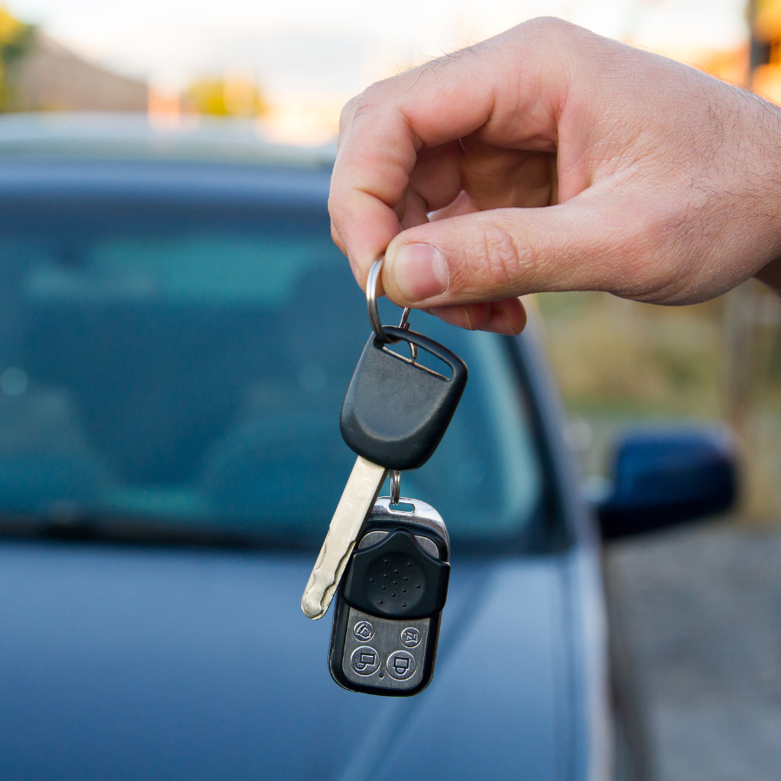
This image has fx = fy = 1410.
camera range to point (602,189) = 38.0 centimeters
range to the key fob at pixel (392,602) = 38.3 centimeters
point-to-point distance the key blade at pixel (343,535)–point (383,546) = 1.1 centimeters
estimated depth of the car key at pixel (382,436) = 36.9 centimeters
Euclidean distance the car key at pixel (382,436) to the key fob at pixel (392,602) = 4.8 centimeters
